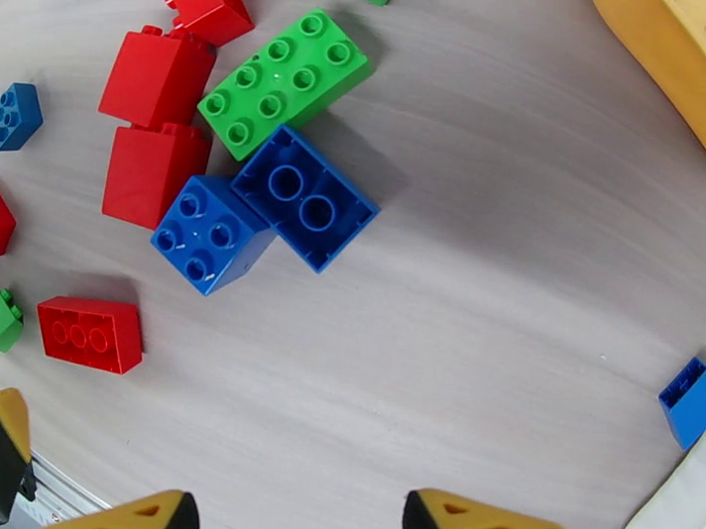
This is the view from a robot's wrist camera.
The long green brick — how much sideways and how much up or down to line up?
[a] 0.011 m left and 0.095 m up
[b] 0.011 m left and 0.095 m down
[a] 0.011 m left and 0.095 m up
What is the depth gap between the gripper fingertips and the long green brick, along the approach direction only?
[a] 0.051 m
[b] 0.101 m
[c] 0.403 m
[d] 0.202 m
[b] 0.101 m
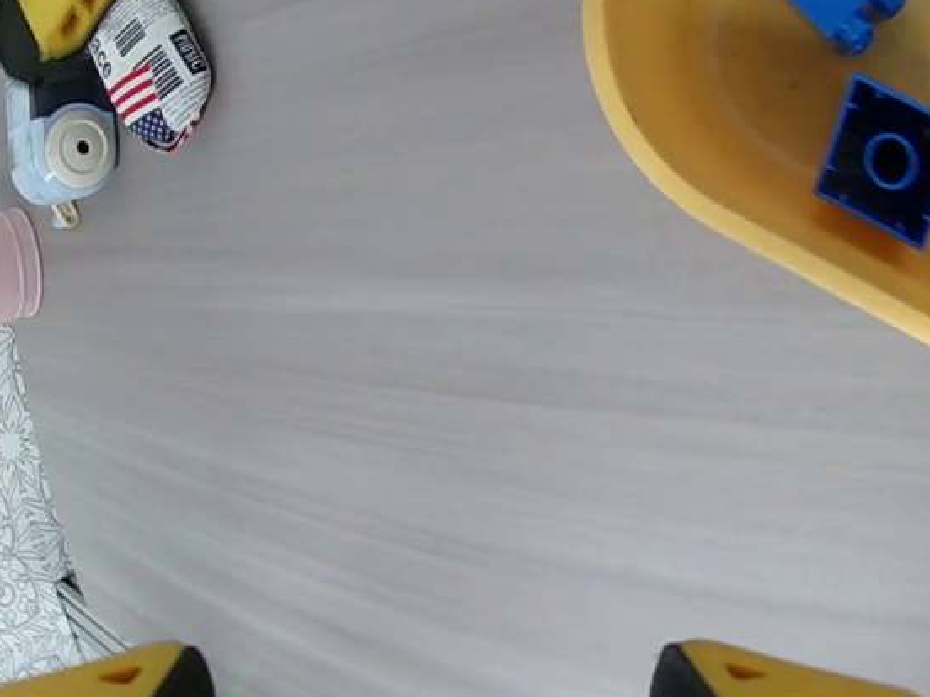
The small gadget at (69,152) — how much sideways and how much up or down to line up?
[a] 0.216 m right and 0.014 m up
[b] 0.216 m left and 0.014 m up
[b] 0.216 m left and 0.014 m up
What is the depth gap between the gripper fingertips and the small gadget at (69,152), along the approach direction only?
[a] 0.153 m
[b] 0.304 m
[b] 0.304 m
